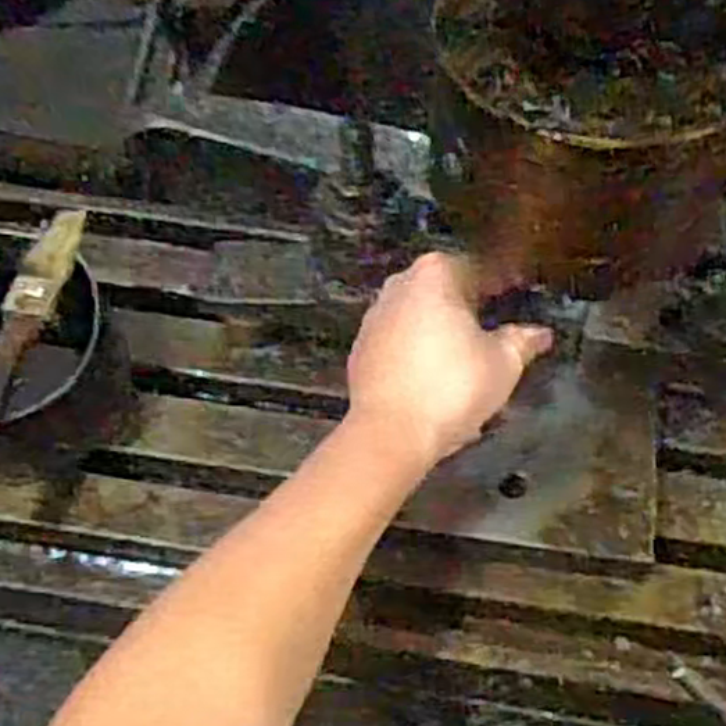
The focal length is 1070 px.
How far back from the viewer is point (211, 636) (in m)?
0.323

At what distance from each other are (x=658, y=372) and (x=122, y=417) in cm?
26.2

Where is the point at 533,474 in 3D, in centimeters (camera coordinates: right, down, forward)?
(7.9, 5.1, 48.8)

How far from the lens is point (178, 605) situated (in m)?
0.330

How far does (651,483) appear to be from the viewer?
48.1cm

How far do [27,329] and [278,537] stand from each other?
19.9cm

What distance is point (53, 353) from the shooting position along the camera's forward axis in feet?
1.667

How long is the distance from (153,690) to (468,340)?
0.204 meters

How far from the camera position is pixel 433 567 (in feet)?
1.554

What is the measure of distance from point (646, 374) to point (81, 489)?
27.3 cm

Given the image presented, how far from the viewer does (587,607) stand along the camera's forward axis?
474 millimetres

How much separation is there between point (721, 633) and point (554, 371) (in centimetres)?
14.2

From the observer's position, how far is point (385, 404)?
42.6cm

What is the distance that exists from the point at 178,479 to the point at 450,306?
0.550ft

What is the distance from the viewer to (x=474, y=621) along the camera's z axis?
468mm

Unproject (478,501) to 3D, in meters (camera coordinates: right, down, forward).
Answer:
(0.053, 0.063, 0.483)

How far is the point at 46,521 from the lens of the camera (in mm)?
504

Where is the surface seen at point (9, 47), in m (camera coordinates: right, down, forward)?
(-0.469, -0.420, 1.490)
